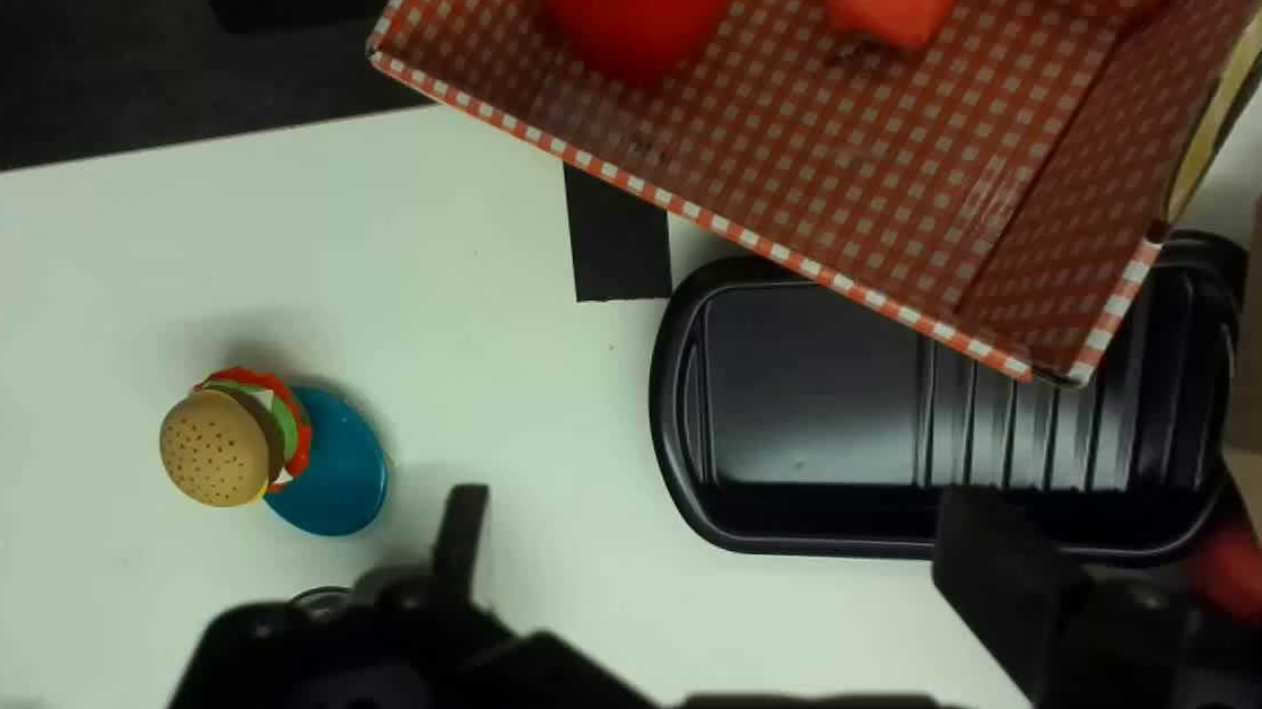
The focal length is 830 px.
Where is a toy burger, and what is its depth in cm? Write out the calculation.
Location: (236, 428)
Edges: (175, 485), (294, 396)
Size in the image = √((294 − 175)² + (485 − 396)²) = 149 px
Actual size ≈ 8.0 cm
Depth = focal length × actual size ÷ size in the image = 830 × 8.0 ÷ 149 = 44.6 cm
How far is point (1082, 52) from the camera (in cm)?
33.2
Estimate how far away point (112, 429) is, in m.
0.545
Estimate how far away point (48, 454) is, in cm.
56.9
